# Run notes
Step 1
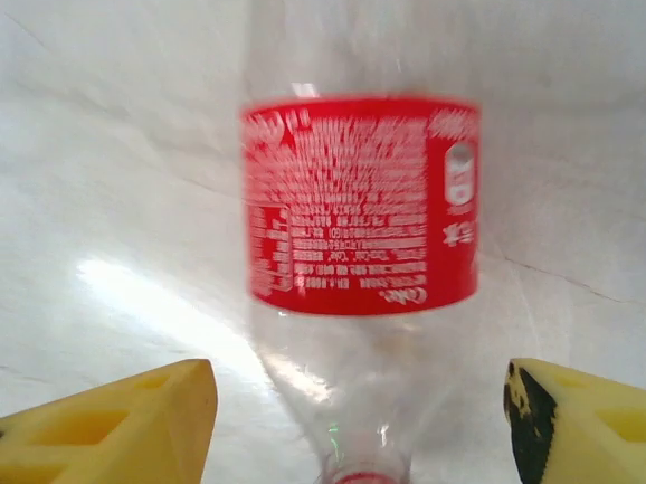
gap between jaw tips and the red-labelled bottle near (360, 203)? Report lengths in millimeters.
about 38 millimetres

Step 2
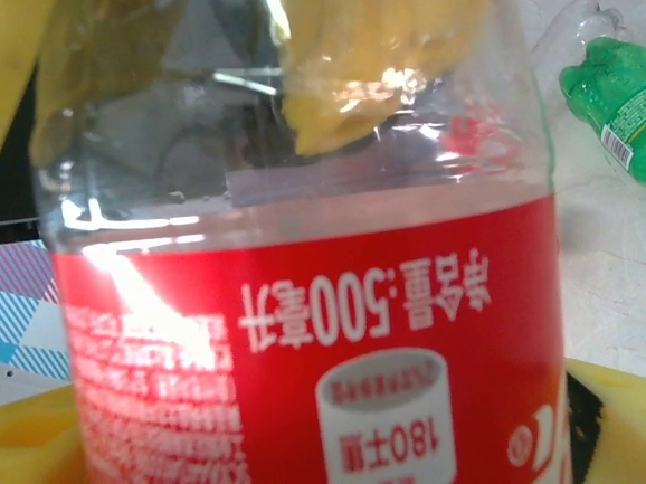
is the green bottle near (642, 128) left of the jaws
no

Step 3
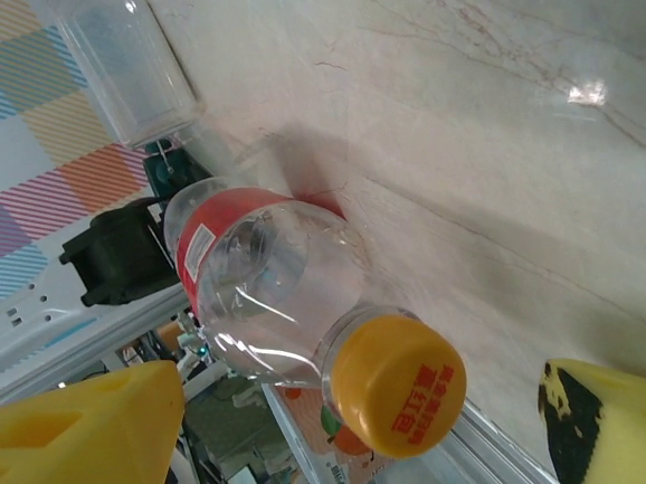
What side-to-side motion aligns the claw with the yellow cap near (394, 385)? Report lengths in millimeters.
right 8 millimetres

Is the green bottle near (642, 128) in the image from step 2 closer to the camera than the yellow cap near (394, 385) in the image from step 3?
no

